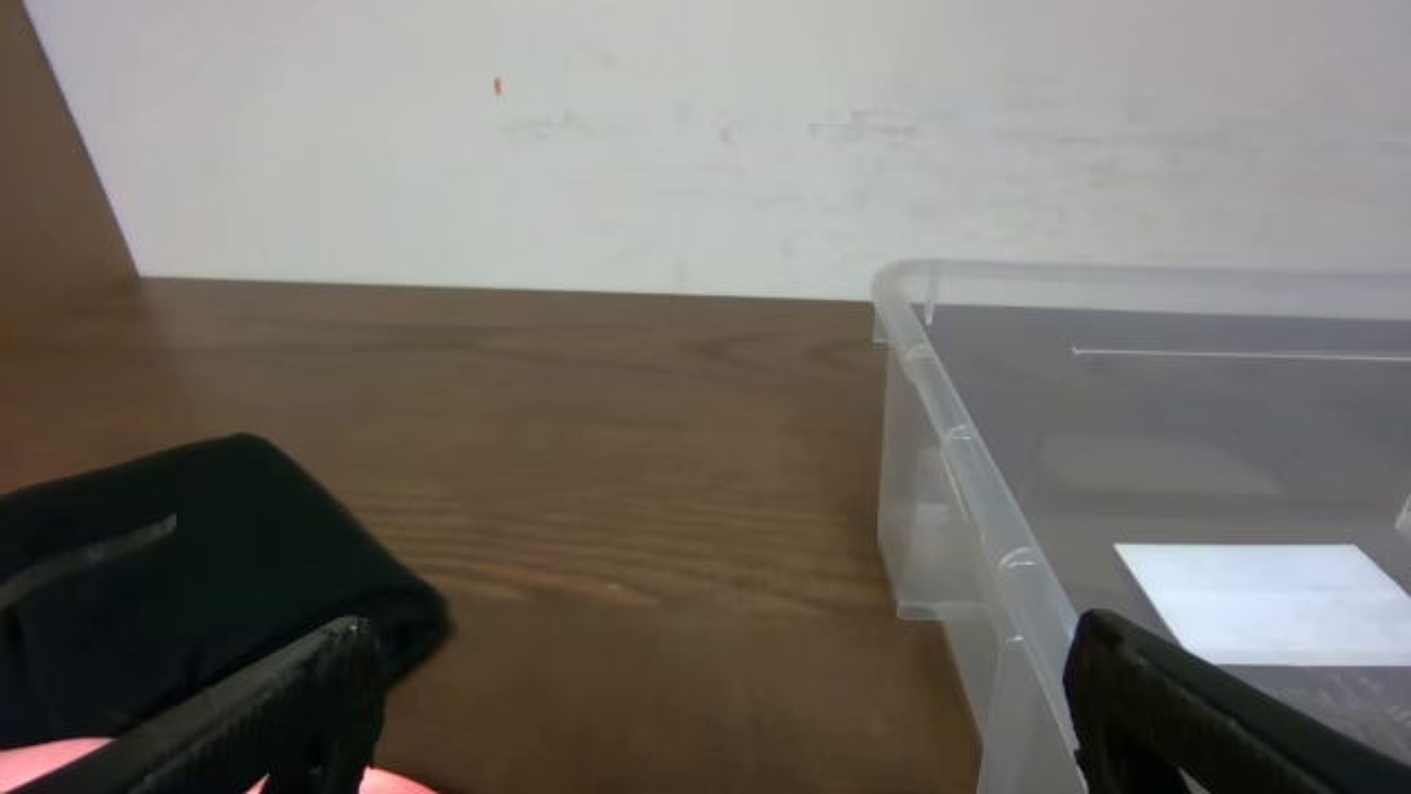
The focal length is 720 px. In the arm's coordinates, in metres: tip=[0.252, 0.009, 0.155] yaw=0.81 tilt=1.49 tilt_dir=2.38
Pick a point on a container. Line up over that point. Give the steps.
Container: at (1143, 411)
Going straight down, the gripper lands: below the picture
Error right in the picture: about 0.225 m
Error up in the picture: about 0.244 m
Picture right, in the arm's axes = (cos(yaw), sin(yaw)) = (cos(0.81), sin(0.81)) = (0.689, 0.724)
Picture up, in the arm's axes = (-sin(yaw), cos(yaw)) = (-0.724, 0.689)
Move = error right * picture right + error up * picture up = 0.225 * (0.689, 0.724) + 0.244 * (-0.724, 0.689) = (-0.022, 0.331) m
Target = tip + move = (0.252, 0.009) + (-0.022, 0.331) = (0.230, 0.340) m
Distance to move = sqrt((-0.022)^2 + 0.331^2) = 0.332 m
Lined up before the move (within 0.02 m)? 0.332 >= 0.02, so no
